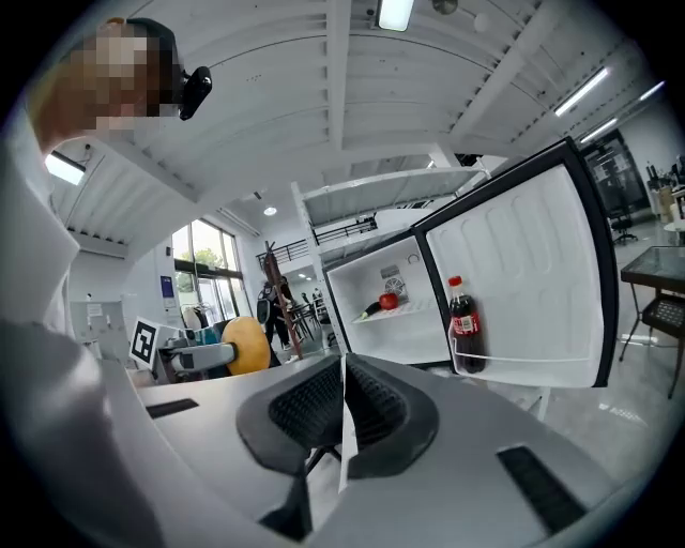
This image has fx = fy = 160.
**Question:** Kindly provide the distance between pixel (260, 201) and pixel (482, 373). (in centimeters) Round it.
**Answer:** around 619 centimeters

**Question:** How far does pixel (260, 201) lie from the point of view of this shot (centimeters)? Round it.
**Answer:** around 486 centimeters

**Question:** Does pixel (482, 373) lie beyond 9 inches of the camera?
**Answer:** yes

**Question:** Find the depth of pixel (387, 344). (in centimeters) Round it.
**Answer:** around 72 centimeters

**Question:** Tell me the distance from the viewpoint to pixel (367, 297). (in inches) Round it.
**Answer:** around 31 inches

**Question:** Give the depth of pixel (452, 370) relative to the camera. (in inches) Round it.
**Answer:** around 16 inches

